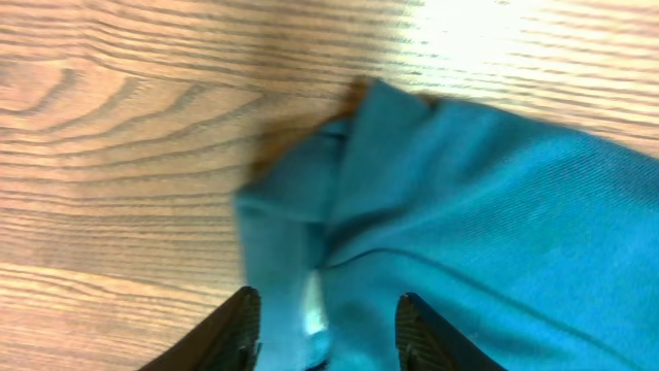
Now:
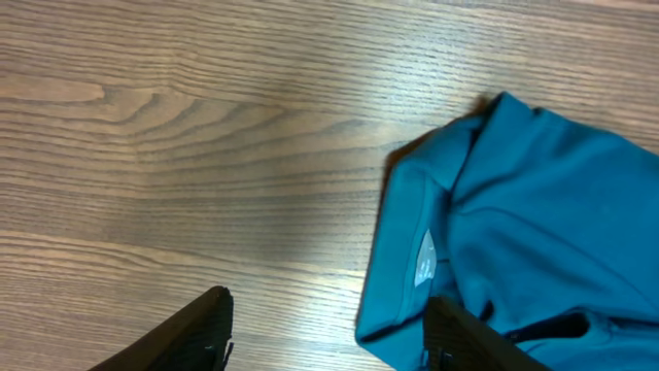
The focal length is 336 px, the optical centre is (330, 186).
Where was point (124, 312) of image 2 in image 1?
[79, 344]
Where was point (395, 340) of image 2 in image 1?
out of view
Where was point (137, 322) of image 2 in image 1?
[98, 355]
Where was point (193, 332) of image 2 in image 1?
on the gripper
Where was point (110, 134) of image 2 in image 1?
[15, 129]
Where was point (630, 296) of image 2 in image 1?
out of view
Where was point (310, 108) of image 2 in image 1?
[300, 90]
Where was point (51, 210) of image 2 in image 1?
out of view
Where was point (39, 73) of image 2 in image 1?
out of view
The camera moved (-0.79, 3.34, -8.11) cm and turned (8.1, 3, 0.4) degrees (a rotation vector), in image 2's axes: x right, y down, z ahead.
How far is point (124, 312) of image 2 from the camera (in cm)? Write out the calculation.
Match in image 1: (79, 344)
Lens distortion: small
With the camera's turn undone = (79, 344) rotated by (-8.1, -3, -0.4) degrees = (28, 418)
Disparity in y = 418 − 312 = 106 px
Pixels from centre = 418 − 186 = 232 px
Depth = (focal length × move down − pixels from centre × move ahead) ÷ disparity = (336 × 3.34 − 232 × (-8.11)) ÷ 106 = (1122.24 − (-1881.52)) ÷ 106 = 3003.76 ÷ 106 = 28.3 cm
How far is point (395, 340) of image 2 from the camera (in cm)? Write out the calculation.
Match in image 1: out of view, so can't triangulate
Estimated depth ≈ 27.0 cm
